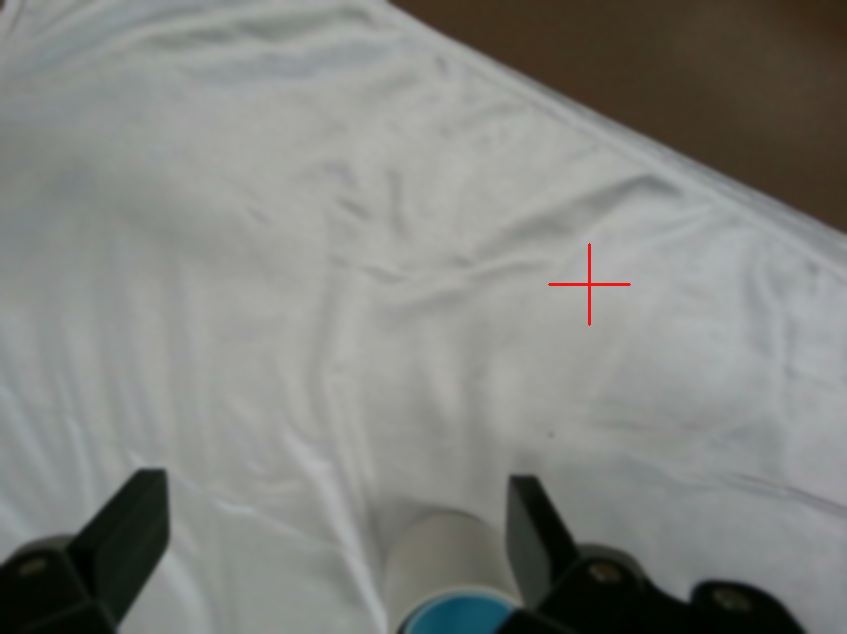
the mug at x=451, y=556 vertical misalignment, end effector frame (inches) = down: 5.1
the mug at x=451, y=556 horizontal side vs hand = right
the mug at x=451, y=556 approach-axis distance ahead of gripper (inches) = 7.5
